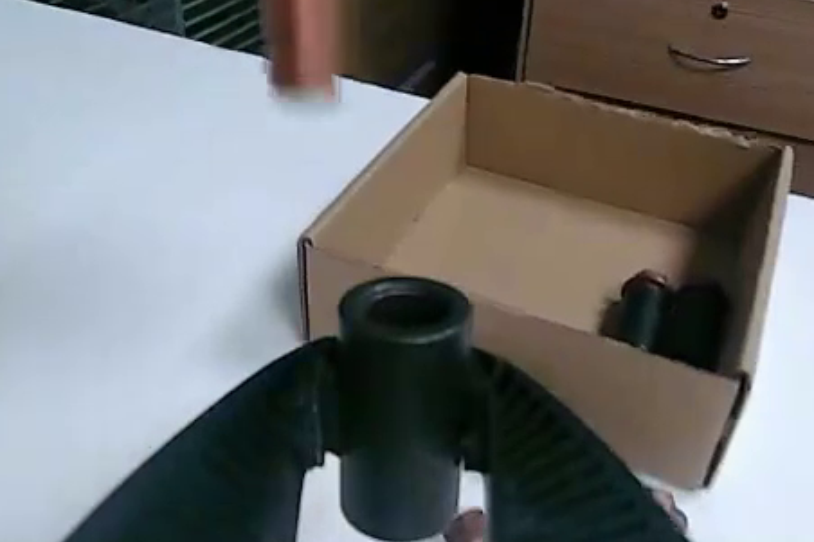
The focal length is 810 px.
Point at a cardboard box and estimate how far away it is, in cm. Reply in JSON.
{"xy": [528, 197], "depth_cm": 39.4}
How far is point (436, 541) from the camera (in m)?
0.24
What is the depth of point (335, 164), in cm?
41.3
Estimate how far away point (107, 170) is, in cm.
39.7
